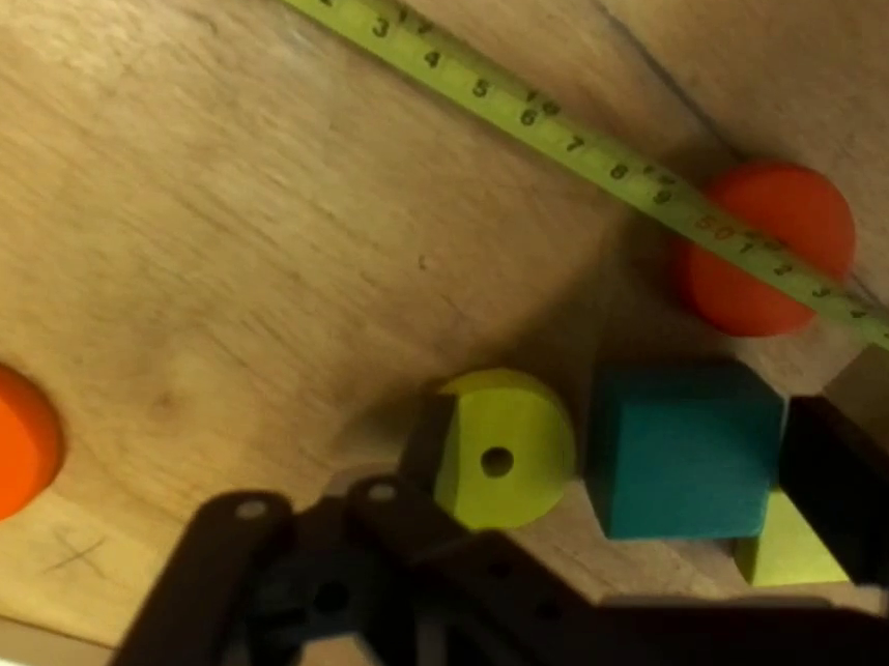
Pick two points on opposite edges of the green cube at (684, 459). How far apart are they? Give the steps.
Real size ≈ 3.7 cm
Opposite edges: (683, 363), (686, 539)
Size in the image = √((686 - 683)² + (539 - 363)²) = 176 px
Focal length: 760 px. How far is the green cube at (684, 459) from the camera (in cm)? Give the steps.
Depth = focal length × real size / size in the image = 760 × 3.7 / 176 = 16.0 cm
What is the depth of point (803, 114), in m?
0.154
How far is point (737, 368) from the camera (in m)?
0.167
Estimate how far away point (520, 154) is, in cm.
15.1
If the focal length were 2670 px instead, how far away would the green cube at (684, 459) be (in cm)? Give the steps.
Depth = focal length × real size / size in the image = 2670 × 3.7 / 176 = 56.1 cm
